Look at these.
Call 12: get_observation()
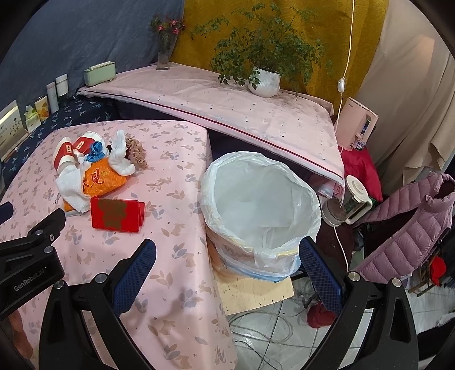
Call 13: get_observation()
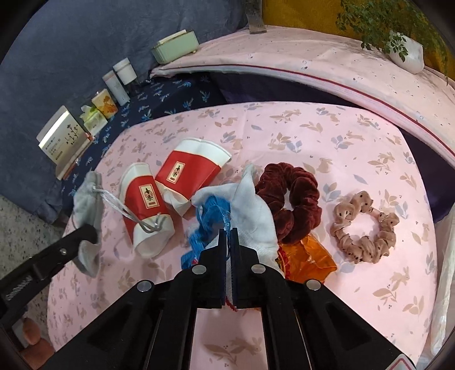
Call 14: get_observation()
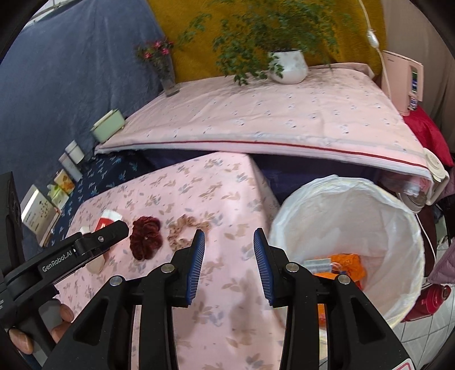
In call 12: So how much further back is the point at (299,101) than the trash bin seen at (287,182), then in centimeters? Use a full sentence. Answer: Subtracting the depth of the trash bin seen at (287,182) from that of the point at (299,101) gives 41.4 centimeters.
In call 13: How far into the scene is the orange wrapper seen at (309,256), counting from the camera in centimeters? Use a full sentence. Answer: The camera is separated from the orange wrapper seen at (309,256) by 13.2 centimeters.
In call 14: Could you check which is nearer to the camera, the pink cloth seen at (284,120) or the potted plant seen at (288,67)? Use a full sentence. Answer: Of the pink cloth seen at (284,120) and the potted plant seen at (288,67), the lower depth value goes to the pink cloth.
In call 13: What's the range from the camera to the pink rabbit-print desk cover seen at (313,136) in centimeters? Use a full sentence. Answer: The picture puts the pink rabbit-print desk cover seen at (313,136) at a depth of 21.6 centimeters.
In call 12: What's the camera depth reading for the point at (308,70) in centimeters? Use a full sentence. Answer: The point at (308,70) has a depth from the camera of 57.0 centimeters.
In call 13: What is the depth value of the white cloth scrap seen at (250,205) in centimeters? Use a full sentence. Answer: The picture puts the white cloth scrap seen at (250,205) at a depth of 12.5 centimeters.
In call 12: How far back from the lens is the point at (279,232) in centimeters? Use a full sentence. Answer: Relative to the camera, the point at (279,232) sits at a depth of 46.2 centimeters.
